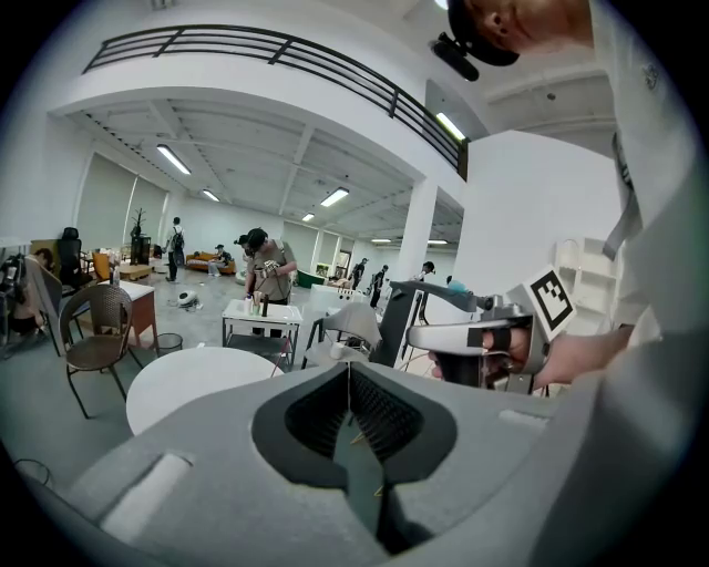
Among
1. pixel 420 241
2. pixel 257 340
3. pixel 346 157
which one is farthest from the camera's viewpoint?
pixel 346 157

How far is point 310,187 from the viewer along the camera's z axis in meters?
3.509

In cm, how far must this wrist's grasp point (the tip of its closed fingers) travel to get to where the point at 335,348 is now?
106.3

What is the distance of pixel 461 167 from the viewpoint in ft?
7.504

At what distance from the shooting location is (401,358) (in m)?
1.234

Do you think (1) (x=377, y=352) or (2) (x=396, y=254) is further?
(2) (x=396, y=254)

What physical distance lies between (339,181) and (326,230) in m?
2.620

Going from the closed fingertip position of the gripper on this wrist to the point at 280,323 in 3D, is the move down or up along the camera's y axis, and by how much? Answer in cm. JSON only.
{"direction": "down", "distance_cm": 33.1}

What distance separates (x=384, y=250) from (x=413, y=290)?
445.9cm

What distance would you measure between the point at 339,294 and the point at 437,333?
14.521 ft

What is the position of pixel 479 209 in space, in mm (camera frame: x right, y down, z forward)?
(1929, -1093, 2043)

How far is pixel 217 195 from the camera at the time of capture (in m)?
4.207

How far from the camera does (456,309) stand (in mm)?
1059

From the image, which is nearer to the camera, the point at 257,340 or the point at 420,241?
the point at 257,340

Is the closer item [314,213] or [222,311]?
[222,311]

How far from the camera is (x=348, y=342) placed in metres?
2.048

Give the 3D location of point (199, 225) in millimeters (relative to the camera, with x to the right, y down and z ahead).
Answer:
(-5159, -1942, 4383)

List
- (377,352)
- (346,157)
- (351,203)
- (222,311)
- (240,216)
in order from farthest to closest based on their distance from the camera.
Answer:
1. (240,216)
2. (351,203)
3. (222,311)
4. (346,157)
5. (377,352)

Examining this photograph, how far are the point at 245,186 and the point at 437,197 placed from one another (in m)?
4.607

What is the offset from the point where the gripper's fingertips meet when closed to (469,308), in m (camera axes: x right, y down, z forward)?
(0.851, 0.139, 0.952)

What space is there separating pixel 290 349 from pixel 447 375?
5.656ft

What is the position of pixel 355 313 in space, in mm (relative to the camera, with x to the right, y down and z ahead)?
(32, 269, 1386)

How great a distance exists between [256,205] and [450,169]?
223.02 inches

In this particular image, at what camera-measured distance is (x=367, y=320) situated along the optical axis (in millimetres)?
1344

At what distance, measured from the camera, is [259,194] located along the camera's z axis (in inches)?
164.87

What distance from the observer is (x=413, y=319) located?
4.033 feet

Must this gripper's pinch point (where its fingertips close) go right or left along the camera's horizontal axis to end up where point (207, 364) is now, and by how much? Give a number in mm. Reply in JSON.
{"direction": "left", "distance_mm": 528}
